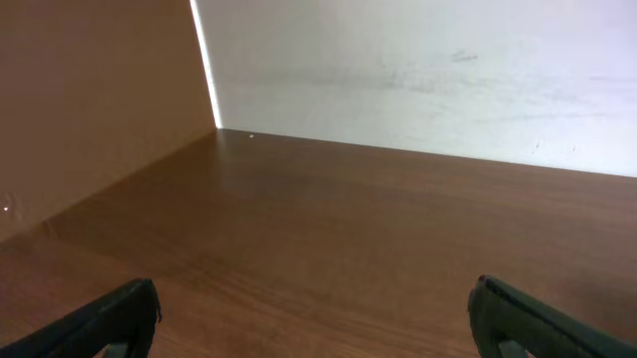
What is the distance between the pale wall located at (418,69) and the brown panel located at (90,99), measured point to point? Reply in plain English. About 52.7 cm.
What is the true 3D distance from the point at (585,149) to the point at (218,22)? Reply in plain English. It's about 69.2 cm.
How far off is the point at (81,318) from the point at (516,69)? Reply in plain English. Just about 58.6 cm.
